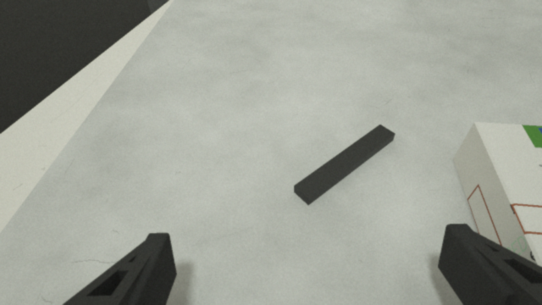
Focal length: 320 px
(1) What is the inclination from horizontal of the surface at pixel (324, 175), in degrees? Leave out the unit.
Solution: 0
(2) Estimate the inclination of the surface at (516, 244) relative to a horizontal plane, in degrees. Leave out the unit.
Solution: 90
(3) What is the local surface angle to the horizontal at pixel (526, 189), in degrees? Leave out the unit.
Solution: 0
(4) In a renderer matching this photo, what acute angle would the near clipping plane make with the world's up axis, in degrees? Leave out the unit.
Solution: 47
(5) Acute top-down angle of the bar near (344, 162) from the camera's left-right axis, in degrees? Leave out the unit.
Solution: 40
